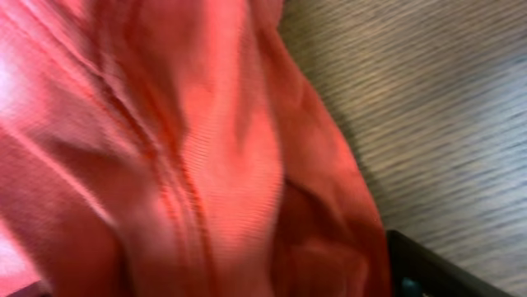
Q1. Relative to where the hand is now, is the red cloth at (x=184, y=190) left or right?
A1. left

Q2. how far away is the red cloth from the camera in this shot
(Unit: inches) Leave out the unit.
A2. 3.2

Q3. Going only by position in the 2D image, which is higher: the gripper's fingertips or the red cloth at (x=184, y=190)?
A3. the red cloth at (x=184, y=190)

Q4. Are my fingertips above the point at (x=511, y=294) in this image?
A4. yes

